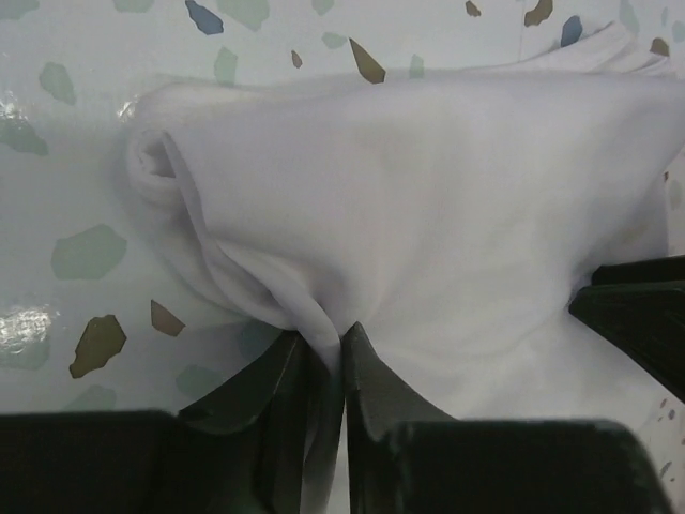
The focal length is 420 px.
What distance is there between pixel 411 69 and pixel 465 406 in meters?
0.139

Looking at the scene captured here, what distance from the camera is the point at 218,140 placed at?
0.115m

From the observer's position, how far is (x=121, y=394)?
0.420 ft

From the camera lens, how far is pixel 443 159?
0.148 m

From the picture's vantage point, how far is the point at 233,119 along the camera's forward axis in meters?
0.118

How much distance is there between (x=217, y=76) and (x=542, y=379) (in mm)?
190

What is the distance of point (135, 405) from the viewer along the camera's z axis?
0.428ft

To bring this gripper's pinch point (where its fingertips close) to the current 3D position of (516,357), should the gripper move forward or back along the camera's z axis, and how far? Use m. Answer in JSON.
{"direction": "forward", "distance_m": 0.042}

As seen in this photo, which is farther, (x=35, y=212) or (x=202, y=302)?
(x=202, y=302)

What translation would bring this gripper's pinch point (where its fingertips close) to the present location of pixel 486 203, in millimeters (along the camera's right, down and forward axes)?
(61, -46, 12)

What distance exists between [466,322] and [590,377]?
9.6cm

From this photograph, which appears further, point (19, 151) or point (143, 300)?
point (143, 300)

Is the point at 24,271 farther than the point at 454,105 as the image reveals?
No

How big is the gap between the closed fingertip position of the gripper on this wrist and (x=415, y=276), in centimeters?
3.8

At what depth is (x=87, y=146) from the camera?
111 millimetres

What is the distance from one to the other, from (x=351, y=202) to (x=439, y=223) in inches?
1.54

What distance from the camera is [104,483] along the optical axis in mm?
30

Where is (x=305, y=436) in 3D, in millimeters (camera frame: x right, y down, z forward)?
(-13, 52, 123)

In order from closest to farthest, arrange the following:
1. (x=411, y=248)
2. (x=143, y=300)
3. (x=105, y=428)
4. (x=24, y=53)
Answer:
(x=105, y=428) → (x=24, y=53) → (x=143, y=300) → (x=411, y=248)

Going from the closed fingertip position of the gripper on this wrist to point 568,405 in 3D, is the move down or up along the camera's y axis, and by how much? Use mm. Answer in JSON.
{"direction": "down", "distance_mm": 50}

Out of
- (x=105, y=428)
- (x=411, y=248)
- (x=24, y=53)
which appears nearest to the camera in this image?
(x=105, y=428)

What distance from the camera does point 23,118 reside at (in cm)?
10.4

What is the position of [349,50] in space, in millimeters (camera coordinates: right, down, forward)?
(0, -70, 139)

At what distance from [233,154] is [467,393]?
5.36 inches

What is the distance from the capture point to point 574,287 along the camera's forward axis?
0.200m

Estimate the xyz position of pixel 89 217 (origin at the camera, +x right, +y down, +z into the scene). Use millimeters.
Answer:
(-72, -12, 115)
